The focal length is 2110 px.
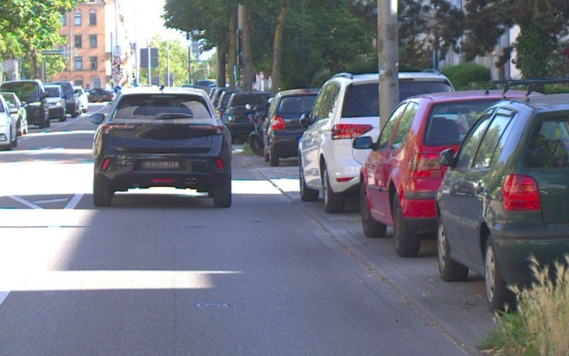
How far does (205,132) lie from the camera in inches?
1028

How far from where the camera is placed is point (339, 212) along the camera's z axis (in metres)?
26.2

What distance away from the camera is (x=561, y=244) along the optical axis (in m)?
13.3

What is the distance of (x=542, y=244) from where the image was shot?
1331cm

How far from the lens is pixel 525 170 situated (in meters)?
13.4

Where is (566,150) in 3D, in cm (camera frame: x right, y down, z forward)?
(183, -18, 1383)

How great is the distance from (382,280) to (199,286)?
63.8 inches

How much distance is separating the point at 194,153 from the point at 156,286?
31.3 ft

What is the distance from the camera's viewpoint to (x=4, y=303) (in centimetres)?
1514

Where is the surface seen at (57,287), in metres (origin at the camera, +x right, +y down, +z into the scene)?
(-1.77, 0.84, 16.41)

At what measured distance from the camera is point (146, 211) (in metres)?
26.3

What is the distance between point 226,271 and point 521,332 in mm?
6208

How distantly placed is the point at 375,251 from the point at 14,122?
110 ft

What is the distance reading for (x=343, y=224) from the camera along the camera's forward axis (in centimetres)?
2369

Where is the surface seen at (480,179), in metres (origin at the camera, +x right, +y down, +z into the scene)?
(1.38, 0.01, 14.95)

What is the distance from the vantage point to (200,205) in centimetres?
2785
